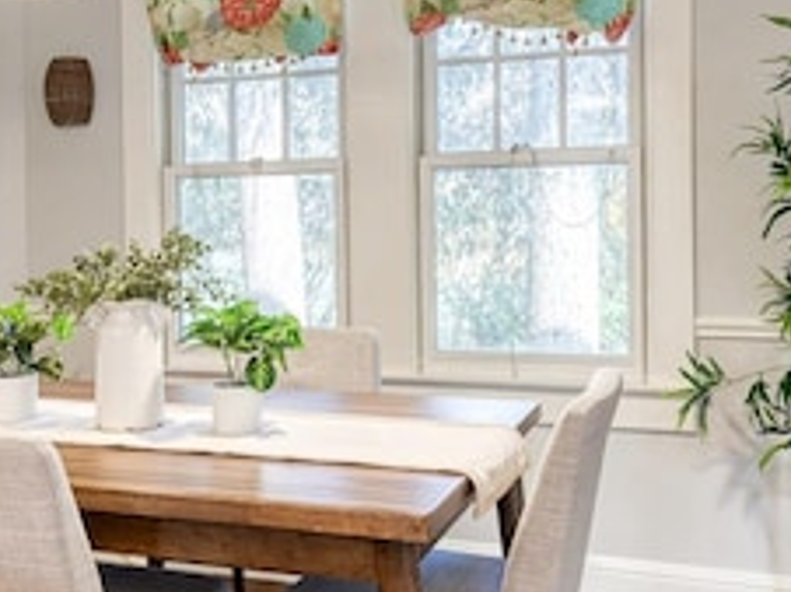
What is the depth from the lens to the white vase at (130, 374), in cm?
215.6
